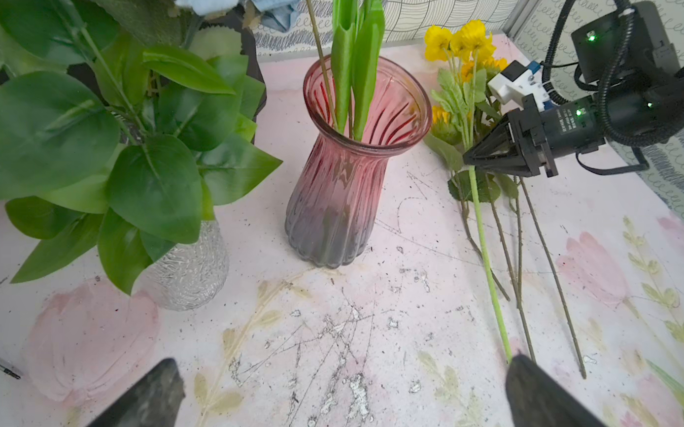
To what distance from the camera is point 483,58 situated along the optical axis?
0.54m

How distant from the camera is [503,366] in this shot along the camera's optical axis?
393mm

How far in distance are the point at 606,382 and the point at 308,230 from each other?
0.40 metres

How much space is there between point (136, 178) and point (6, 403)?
0.28 metres

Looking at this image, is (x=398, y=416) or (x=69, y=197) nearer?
(x=69, y=197)

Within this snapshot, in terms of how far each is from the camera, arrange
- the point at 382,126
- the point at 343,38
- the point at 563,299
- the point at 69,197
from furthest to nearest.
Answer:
the point at 563,299, the point at 382,126, the point at 343,38, the point at 69,197

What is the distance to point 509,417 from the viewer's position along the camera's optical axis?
0.37m

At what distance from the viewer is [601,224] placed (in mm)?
531

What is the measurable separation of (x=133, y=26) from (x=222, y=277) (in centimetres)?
25.0

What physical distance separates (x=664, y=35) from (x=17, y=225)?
0.53 meters

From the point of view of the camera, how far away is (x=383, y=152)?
222 mm

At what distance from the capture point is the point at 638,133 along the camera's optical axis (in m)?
0.34

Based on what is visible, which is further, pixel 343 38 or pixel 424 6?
pixel 424 6

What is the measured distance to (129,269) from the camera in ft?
0.56

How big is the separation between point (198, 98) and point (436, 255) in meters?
0.35

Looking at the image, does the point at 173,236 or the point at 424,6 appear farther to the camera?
the point at 424,6

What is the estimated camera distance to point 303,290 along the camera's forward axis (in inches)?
15.22

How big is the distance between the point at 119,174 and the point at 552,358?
47.4 cm

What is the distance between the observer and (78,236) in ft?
0.56

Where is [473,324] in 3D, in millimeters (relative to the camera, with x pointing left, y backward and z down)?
(-159, -409, 123)

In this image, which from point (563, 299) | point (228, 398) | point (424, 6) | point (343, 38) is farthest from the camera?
point (424, 6)

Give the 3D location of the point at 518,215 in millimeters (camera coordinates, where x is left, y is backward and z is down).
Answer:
(-266, -499, 1)

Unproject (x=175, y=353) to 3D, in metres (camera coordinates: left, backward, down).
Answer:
(0.162, -0.333, 0.126)
